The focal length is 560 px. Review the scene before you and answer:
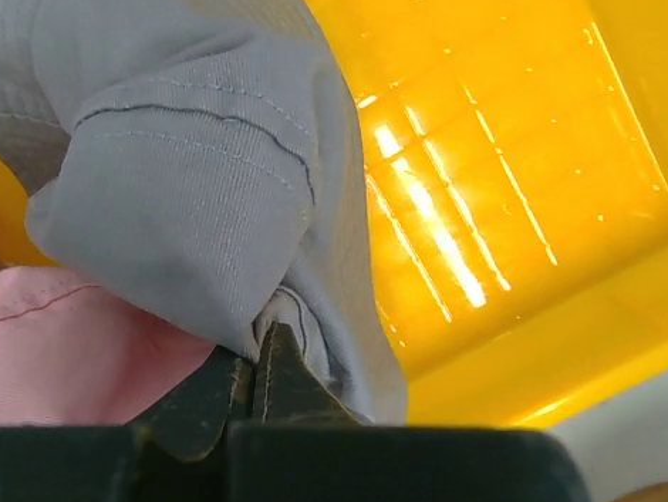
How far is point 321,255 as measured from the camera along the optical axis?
15.6 centimetres

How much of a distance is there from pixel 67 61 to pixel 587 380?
0.22 meters

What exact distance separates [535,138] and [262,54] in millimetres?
174

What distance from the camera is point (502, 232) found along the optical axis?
27.7 centimetres

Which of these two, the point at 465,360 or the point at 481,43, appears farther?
the point at 465,360

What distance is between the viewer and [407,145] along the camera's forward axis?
0.873ft

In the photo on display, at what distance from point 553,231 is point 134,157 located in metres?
0.22

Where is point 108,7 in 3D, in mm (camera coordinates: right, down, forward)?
(-57, -62, 139)

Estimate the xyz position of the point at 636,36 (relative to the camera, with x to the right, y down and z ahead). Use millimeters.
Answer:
(123, -87, 241)

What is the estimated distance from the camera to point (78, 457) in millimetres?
32

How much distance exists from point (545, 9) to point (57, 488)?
10.89 inches

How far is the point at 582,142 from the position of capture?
27.0cm

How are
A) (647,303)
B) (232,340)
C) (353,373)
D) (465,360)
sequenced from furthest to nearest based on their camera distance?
(465,360), (647,303), (353,373), (232,340)

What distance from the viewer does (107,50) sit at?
13.7 cm

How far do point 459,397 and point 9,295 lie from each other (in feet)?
0.64

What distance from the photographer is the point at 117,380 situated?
14.2 centimetres

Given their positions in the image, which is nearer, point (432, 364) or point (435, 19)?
point (435, 19)

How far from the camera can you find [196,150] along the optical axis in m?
0.12

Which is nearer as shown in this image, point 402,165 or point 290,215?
point 290,215

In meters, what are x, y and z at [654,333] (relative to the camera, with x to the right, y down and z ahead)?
(0.130, 0.034, 0.236)

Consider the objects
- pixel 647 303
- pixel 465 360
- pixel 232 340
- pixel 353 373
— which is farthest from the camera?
pixel 465 360

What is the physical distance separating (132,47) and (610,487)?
32.6 cm

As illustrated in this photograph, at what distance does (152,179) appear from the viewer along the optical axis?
4.65 inches
